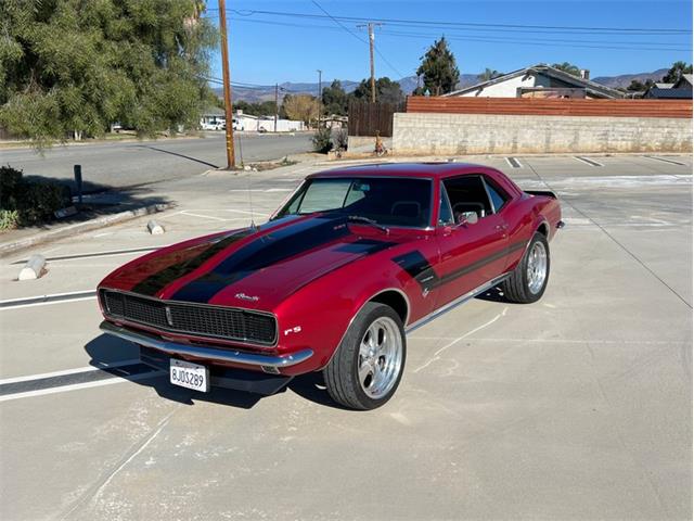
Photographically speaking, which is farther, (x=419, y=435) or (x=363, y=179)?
(x=363, y=179)

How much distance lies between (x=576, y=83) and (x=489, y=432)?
147 ft

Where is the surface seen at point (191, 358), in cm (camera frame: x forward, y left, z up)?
(365, 92, -58)

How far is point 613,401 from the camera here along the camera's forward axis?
13.2 ft

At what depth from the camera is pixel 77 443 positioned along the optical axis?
3688 millimetres

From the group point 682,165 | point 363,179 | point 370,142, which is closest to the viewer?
point 363,179

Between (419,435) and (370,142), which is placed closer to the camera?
(419,435)

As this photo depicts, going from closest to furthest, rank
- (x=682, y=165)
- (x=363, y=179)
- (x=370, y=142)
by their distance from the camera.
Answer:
1. (x=363, y=179)
2. (x=682, y=165)
3. (x=370, y=142)

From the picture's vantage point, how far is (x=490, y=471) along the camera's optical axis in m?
3.24

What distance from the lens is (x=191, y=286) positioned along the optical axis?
3.72 metres

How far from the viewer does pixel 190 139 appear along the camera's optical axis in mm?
69312

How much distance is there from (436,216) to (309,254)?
1.15 m

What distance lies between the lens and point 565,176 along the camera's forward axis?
19453mm

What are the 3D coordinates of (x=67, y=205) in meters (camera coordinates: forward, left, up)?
(14.06, 6.37, 1.25)

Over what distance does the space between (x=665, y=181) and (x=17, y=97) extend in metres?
16.1

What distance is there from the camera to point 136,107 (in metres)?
10.6

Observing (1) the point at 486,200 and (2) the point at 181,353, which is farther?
(1) the point at 486,200

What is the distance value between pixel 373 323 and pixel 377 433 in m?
0.66

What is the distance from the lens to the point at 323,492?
10.2 feet

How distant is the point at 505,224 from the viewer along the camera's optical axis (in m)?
5.53

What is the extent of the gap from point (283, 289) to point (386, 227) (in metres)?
1.44

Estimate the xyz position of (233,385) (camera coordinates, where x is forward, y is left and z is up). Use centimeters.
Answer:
(356, 65, -72)

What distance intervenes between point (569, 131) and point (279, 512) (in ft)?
95.8
